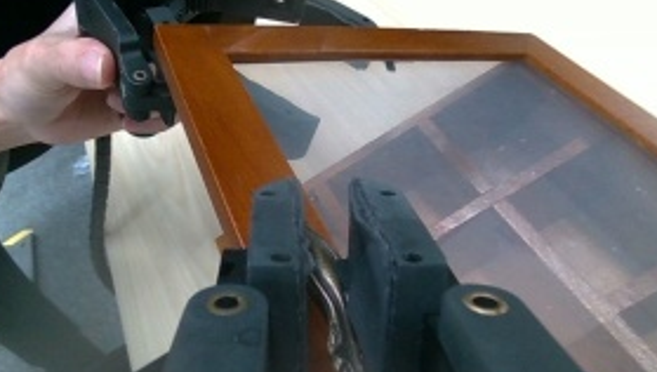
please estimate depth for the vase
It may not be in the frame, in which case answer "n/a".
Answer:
n/a
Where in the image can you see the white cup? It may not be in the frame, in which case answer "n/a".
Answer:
n/a
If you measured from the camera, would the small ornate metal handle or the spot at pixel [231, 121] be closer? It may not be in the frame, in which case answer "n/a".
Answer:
Pretty sure it's the small ornate metal handle.
